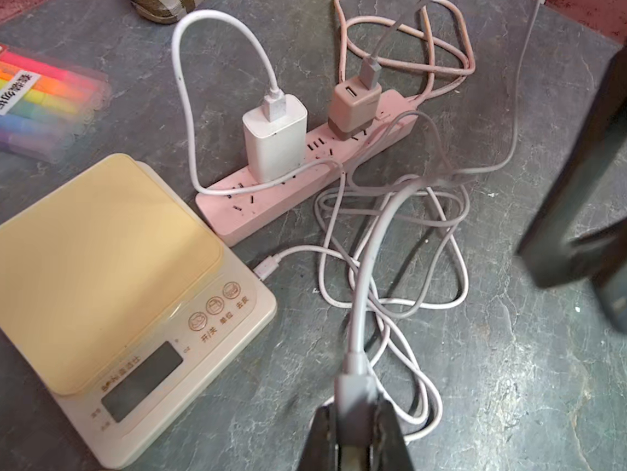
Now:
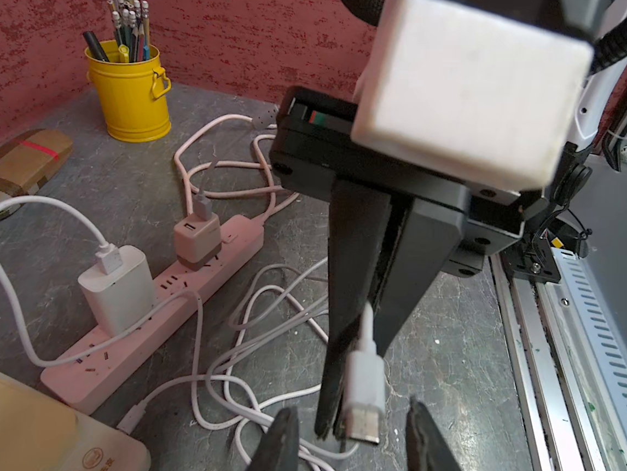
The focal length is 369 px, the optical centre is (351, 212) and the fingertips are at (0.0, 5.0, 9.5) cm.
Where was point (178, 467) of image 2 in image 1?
[297, 326]
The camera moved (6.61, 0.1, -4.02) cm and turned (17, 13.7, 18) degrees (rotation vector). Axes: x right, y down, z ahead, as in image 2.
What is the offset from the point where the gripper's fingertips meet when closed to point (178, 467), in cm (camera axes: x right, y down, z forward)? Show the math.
In image 1: (297, 326)
Lens distortion: small
Corrected for the turn = (297, 326) rotated by (-17, -13.7, -18) degrees = (253, 503)
Shift in x = 253 - 178 = 75 px
Pixels from centre = 253 - 351 = -98 px
Depth = (focal length · move right - pixels from centre · move ahead) / shift = (369 · 6.61 - (-98) · (-4.02)) / 75 = (2439.09 - 393.96) / 75 = 2045.13 / 75 = 27.3 cm
Right of the camera ≈ -12.9 cm
Down from the camera ≈ 17.7 cm
From the fingertips = (right, down, depth) - fingertips = (-12.9, 17.7, 27.3) - (0.0, 5.0, 9.5) = (-12.9, 12.7, 17.8) cm
If I closed now, would that point be between the fingertips? no
